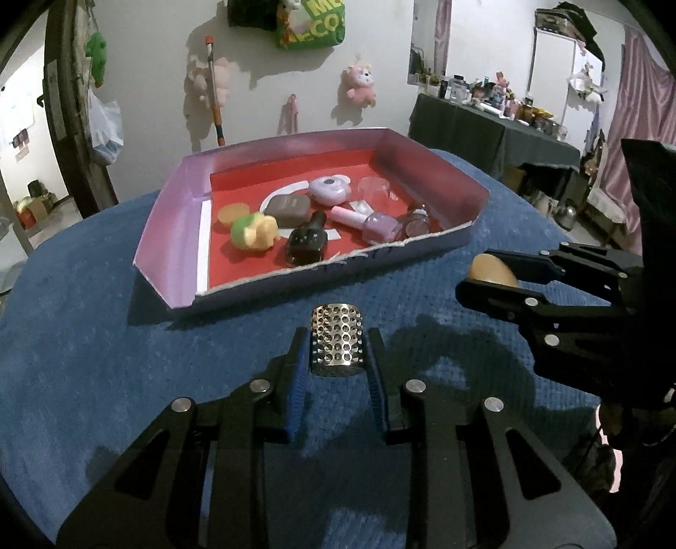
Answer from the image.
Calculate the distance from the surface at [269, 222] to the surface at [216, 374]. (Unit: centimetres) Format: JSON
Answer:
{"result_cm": 13.9}
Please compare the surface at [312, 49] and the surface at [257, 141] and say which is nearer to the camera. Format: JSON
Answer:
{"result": "surface at [257, 141]"}
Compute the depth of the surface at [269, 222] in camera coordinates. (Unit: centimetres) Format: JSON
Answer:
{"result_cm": 23.1}
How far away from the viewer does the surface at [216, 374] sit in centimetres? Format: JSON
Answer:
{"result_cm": 15.8}
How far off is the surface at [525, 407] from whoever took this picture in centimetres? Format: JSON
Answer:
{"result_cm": 13.5}
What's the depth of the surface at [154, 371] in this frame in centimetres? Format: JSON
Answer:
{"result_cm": 15.2}
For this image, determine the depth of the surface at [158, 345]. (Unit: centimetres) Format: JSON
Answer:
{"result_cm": 16.8}
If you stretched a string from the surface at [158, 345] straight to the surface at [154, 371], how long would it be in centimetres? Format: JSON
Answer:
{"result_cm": 2.4}
